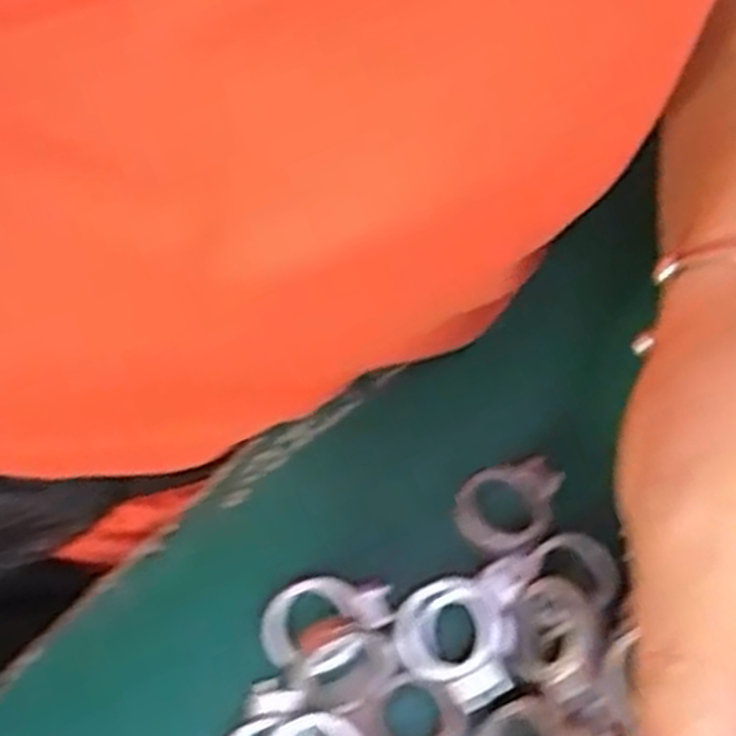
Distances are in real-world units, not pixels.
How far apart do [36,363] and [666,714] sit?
0.148 meters

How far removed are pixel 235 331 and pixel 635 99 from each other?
106mm

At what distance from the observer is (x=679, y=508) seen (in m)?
0.182

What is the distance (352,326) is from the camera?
267mm

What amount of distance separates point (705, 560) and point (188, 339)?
12.7cm

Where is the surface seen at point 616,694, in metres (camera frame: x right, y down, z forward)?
(0.064, 0.084, 0.273)

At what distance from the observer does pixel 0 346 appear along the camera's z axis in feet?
0.742

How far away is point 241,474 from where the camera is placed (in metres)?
0.323

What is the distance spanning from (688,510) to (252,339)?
11.7cm

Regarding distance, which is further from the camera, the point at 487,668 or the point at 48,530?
the point at 48,530

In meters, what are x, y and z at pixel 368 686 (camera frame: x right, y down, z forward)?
(0.000, 0.087, 0.293)

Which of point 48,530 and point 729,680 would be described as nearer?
point 729,680

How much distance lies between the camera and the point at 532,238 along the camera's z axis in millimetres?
256

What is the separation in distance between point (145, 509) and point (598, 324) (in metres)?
0.164

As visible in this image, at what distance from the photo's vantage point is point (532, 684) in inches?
11.16

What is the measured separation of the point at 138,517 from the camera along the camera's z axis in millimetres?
364

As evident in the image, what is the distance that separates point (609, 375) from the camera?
32.5 centimetres

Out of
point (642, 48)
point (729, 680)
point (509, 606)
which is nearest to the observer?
point (729, 680)

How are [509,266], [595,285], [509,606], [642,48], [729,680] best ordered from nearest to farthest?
1. [729,680]
2. [642,48]
3. [509,266]
4. [509,606]
5. [595,285]

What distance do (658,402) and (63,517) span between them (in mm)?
226

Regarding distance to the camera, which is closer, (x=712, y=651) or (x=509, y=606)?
(x=712, y=651)

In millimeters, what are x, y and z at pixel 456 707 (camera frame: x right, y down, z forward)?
(24, 91, 285)

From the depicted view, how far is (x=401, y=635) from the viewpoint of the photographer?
11.39 inches
